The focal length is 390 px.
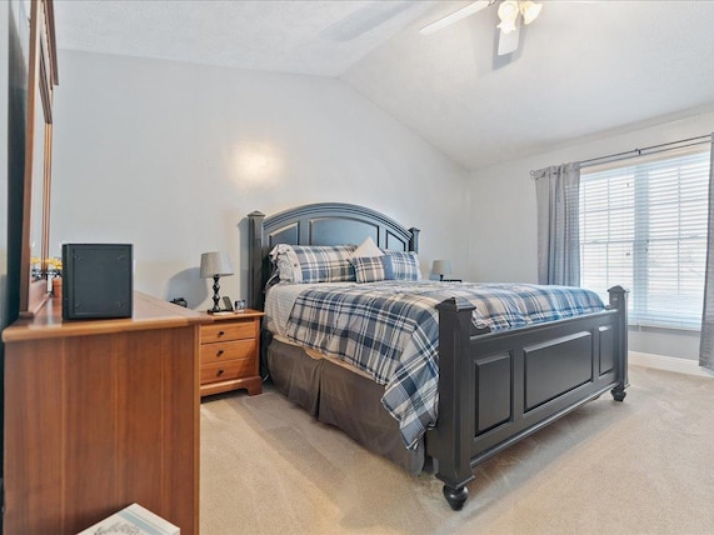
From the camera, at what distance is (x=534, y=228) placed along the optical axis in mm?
4804

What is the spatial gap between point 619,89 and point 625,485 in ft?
10.9

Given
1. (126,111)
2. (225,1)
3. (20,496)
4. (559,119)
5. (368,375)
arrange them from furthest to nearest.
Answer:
(559,119), (126,111), (225,1), (368,375), (20,496)

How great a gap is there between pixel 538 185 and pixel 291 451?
4103mm

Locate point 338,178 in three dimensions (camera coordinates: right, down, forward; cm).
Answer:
(-20, -98, 433)

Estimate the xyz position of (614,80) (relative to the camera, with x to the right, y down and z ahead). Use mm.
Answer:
(2277, -1651, 3412)

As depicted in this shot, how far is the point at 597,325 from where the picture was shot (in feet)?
8.67

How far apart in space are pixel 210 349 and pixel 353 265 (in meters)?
1.45

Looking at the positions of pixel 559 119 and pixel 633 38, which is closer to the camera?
pixel 633 38

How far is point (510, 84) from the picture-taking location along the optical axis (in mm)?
3774

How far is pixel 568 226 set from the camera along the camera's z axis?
172 inches

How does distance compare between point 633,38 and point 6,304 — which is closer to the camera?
point 6,304

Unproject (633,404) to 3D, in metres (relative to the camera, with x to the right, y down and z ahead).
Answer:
(2.06, 1.02, 2.87)

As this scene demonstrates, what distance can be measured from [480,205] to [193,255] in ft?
12.5

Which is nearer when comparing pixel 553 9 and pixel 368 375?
pixel 368 375

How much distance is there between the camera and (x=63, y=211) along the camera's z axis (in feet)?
9.82

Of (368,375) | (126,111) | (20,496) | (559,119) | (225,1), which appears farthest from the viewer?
(559,119)

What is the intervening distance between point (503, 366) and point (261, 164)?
116 inches

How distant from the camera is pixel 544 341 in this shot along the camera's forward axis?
2.18 meters

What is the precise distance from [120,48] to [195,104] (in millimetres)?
636

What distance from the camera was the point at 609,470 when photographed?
195 centimetres

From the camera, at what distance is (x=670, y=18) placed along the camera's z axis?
2.77 meters

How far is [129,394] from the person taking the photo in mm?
1017
